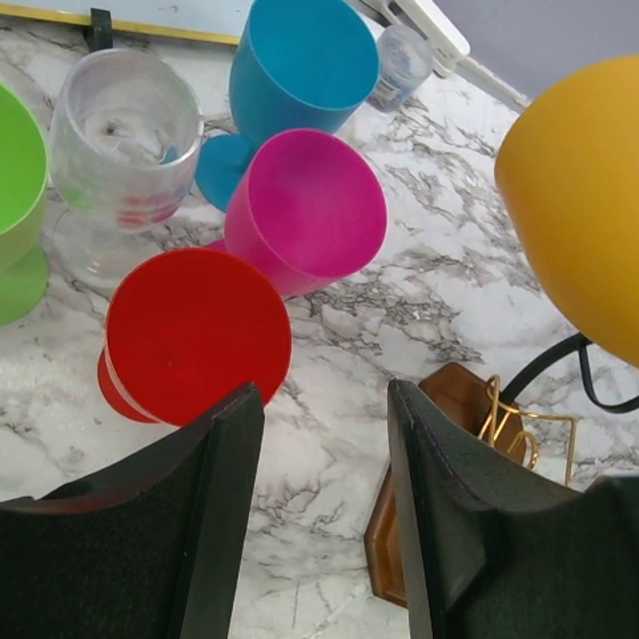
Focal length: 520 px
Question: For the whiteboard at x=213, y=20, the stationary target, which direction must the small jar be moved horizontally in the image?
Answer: left

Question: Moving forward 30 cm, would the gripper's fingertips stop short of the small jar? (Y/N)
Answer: Y

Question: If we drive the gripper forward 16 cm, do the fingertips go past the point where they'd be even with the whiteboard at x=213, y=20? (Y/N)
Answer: N

